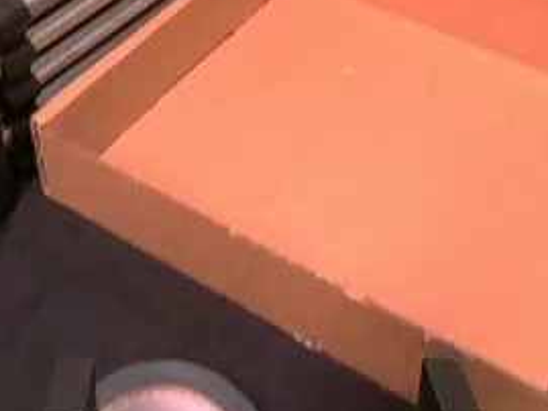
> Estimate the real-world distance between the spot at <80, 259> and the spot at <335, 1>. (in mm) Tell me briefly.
Looks like 202 millimeters.
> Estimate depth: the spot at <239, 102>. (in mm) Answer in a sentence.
The spot at <239, 102> sits about 352 millimeters away.
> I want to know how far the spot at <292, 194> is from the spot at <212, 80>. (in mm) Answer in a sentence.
I'd say 76 millimeters.
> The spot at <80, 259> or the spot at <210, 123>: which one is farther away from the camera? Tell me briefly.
The spot at <210, 123>.
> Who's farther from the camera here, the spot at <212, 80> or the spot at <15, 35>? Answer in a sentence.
That's the spot at <212, 80>.
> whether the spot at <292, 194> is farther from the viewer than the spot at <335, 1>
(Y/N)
N
